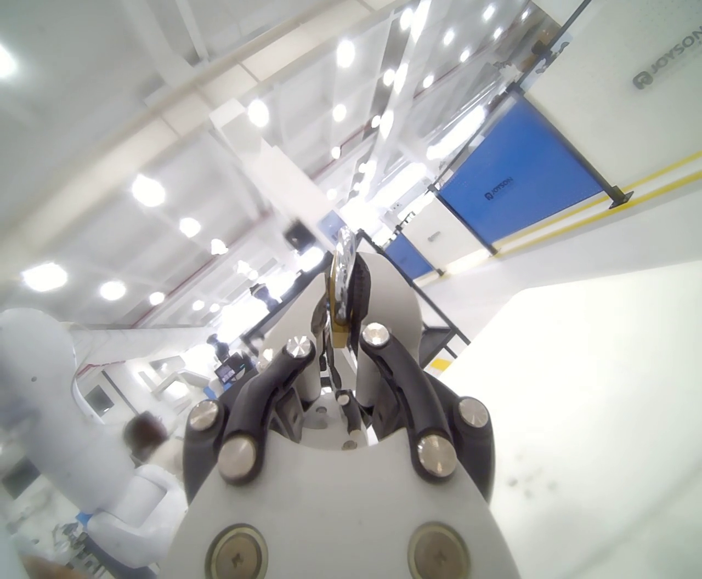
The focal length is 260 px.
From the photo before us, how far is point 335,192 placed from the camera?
529.2 centimetres

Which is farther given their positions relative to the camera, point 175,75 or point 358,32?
point 358,32

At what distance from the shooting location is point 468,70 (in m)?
4.372

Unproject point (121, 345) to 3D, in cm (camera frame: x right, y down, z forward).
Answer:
(-385.5, 114.5, 439.9)

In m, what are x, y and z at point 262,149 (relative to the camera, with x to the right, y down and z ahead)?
(-0.940, -1.472, 2.961)

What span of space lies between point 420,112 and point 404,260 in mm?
2681

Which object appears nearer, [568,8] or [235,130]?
[235,130]

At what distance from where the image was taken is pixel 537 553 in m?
0.211

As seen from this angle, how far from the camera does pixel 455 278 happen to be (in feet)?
12.431

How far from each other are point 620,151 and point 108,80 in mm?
3878

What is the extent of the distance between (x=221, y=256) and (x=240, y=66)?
126.58 inches

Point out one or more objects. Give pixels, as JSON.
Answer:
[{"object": "brass padlock", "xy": [337, 306]}]

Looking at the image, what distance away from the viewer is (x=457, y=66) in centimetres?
427.2

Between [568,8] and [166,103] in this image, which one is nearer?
[166,103]

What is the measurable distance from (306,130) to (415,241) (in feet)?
7.735

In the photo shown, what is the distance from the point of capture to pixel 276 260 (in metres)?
5.558

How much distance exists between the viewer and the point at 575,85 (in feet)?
5.057

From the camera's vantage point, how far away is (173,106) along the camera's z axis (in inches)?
93.70
